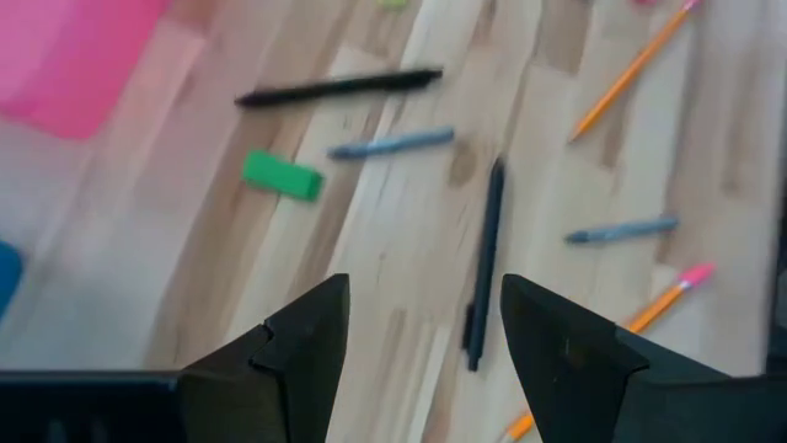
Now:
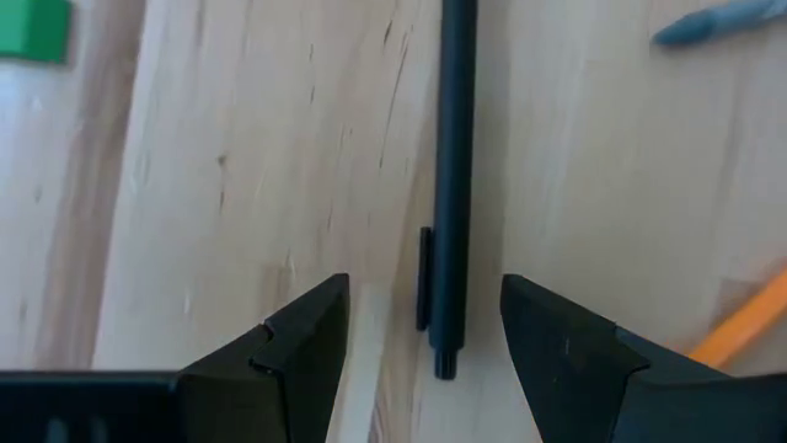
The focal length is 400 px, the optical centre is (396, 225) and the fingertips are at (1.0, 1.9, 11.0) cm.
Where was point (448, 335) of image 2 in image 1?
[476, 348]
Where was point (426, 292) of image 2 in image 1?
[468, 326]
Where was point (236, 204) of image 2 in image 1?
[385, 278]
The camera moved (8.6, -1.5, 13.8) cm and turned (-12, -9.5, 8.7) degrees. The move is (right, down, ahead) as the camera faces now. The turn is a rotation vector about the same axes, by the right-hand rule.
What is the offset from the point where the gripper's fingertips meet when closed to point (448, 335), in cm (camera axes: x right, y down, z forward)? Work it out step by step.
Match in image 1: (476, 348)
Lens distortion: small
With the camera's turn undone = (476, 348) rotated by (12, 9.5, -8.7) degrees = (555, 246)
Parallax in x = 555 - 448 = 107 px
Pixels from centre = 555 - 396 = 159 px
Depth = (focal length × move right - pixels from centre × move ahead) / parallax = (400 × 8.6 - 159 × 13.8) / 107 = (3440 - 2194.2) / 107 = 1245.8 / 107 = 11.6 cm
Right of the camera = (x - centre x) × depth / focal length = (448 - 396) × 11.6 / 400 = 1.5 cm
Down from the camera = (y - centre y) × depth / focal length = (335 - 225) × 11.6 / 400 = 3.2 cm
From the fingertips = (right, down, depth) - fingertips = (1.5, 3.2, 11.6) - (1.0, 1.9, 11.0) = (0.5, 1.3, 0.6) cm
Between the fingers? maybe
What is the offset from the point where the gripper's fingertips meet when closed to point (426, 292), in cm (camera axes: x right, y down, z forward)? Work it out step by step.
Match in image 1: (468, 326)
Lens distortion: small
With the camera's turn undone = (468, 326) rotated by (12, 9.5, -8.7) degrees = (545, 226)
Parallax in x = 545 - 426 = 119 px
Pixels from centre = 545 - 396 = 149 px
Depth = (focal length × move right - pixels from centre × move ahead) / parallax = (400 × 8.6 - 149 × 13.8) / 119 = (3440 - 2056.2) / 119 = 1383.8 / 119 = 11.6 cm
Right of the camera = (x - centre x) × depth / focal length = (426 - 396) × 11.6 / 400 = 0.9 cm
Down from the camera = (y - centre y) × depth / focal length = (292 - 225) × 11.6 / 400 = 1.9 cm
From the fingertips = (right, down, depth) - fingertips = (0.9, 1.9, 11.6) - (1.0, 1.9, 11.0) = (-0.1, 0.0, 0.6) cm
Between the fingers? maybe
